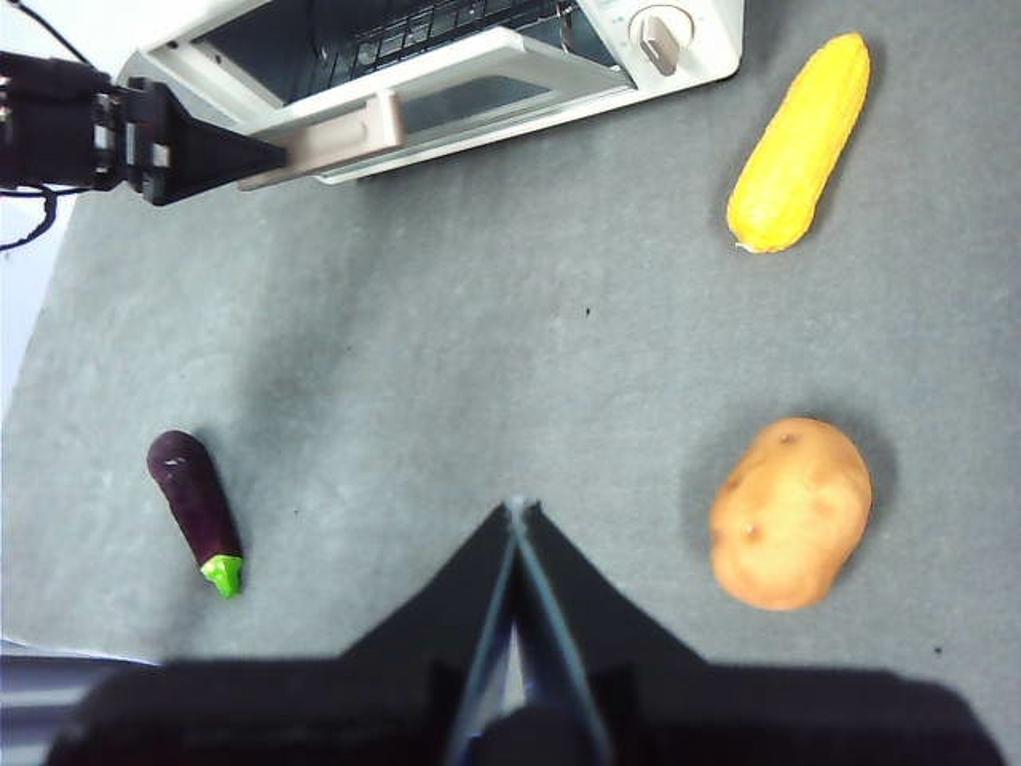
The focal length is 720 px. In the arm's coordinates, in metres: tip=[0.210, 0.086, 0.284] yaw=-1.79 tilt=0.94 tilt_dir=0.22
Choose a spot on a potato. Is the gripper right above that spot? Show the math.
Potato: pixel (792, 514)
Spot straight below the gripper: (801, 654)
Gap right in the picture ≈ 0.014 m
Gap up in the picture ≈ 0.052 m
Picture right, in the arm's axes = (cos(yaw), sin(yaw)) = (cos(-1.79), sin(-1.79)) = (-0.217, -0.976)
Picture up, in the arm's axes = (-sin(yaw), cos(yaw)) = (0.976, -0.217)
Move = gap right × picture right + gap up × picture up = 0.014 × (-0.217, -0.976) + 0.052 × (0.976, -0.217) = (0.048, -0.025) m
New position = tip + move = (0.210, 0.086) + (0.048, -0.025) = (0.258, 0.061) m
Length of the move = √(0.048² + (-0.025)²) = 0.054 m
Lined up (within 0.02 m)? 0.054 ≥ 0.02, so no
